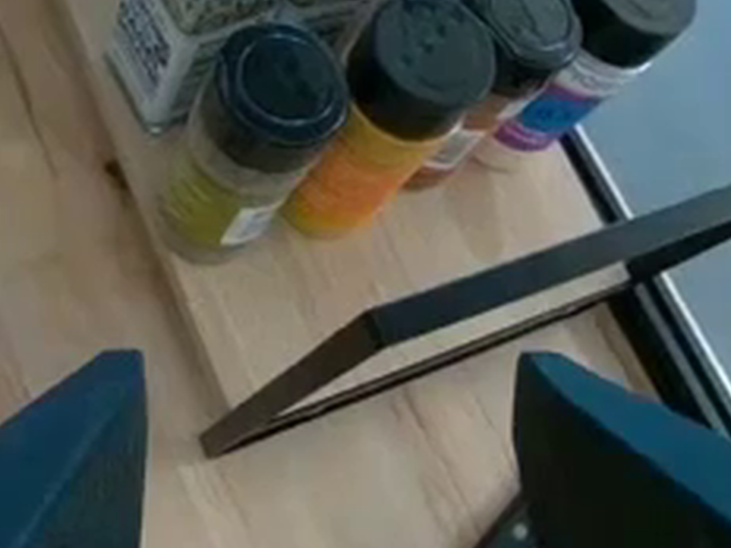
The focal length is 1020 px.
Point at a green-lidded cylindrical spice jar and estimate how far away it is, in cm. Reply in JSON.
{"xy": [272, 102], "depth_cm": 31.2}
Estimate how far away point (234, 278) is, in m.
0.40
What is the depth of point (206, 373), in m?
0.39
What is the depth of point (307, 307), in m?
0.41
